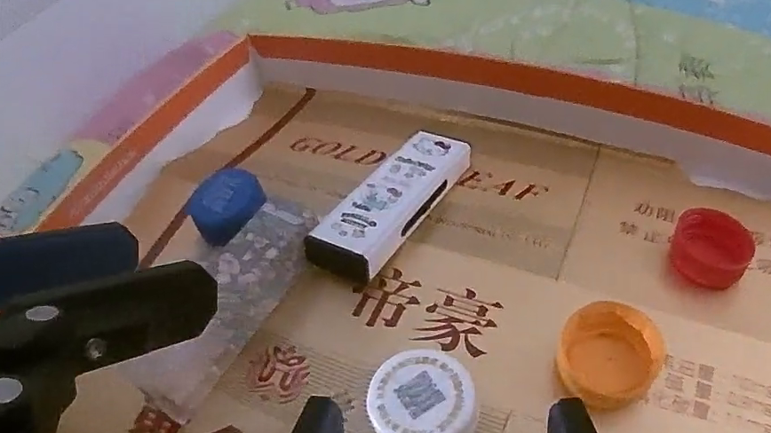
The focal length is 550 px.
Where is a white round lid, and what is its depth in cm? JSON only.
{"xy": [422, 404], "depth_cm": 13.9}
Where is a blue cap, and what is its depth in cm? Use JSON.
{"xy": [225, 200], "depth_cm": 18.8}
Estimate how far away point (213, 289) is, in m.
0.122
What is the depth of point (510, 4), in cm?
33.8
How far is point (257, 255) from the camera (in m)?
0.164
